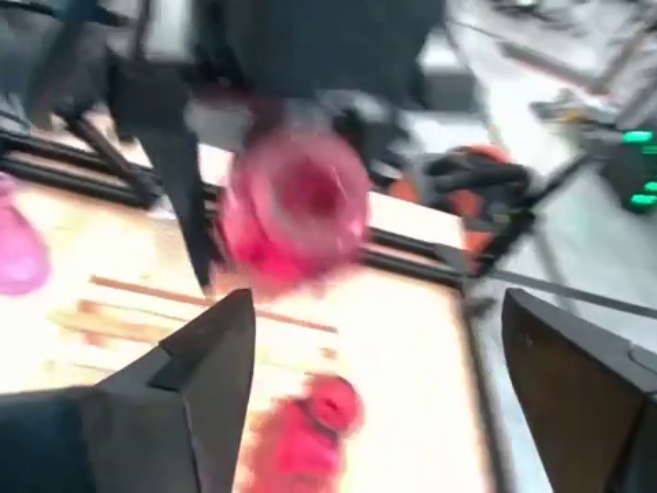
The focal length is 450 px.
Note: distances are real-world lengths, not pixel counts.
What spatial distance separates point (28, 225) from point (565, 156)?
330.7 centimetres

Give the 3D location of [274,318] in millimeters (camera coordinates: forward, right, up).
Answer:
(416, -50, -67)

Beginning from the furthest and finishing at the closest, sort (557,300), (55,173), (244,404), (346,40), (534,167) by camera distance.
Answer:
1. (534,167)
2. (557,300)
3. (55,173)
4. (346,40)
5. (244,404)

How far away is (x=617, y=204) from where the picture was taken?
2950mm

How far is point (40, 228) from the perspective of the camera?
594 millimetres

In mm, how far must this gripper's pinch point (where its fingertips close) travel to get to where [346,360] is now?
508

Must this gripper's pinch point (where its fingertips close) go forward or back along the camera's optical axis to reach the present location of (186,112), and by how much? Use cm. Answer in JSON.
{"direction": "forward", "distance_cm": 5.4}

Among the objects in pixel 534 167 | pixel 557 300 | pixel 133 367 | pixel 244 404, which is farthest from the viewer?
pixel 534 167

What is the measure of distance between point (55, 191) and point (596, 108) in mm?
4020

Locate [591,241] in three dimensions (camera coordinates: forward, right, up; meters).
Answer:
(2.560, 1.536, 0.028)

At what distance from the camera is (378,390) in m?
0.582

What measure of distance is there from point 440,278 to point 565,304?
5.542 feet

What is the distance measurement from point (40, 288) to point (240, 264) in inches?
19.79

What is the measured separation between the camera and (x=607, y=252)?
252.4cm

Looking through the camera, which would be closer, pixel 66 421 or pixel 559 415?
pixel 66 421

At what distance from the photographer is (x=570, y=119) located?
133.19 inches

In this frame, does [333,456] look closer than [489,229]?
Yes

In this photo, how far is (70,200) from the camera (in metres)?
0.640

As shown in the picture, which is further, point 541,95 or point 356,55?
point 541,95

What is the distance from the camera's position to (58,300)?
537mm

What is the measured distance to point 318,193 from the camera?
14.7 cm

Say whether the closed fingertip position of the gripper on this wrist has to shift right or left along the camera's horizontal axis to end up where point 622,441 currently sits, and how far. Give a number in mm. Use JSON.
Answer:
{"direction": "right", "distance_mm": 32}

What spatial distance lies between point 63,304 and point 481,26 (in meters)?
4.758

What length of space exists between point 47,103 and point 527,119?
361.2 cm

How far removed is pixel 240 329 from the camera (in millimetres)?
88

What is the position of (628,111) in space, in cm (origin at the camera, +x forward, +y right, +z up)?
(331.7, 228.4, 102.4)

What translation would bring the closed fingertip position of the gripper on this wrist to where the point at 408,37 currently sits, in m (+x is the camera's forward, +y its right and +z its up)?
(0.024, 0.012, 0.081)
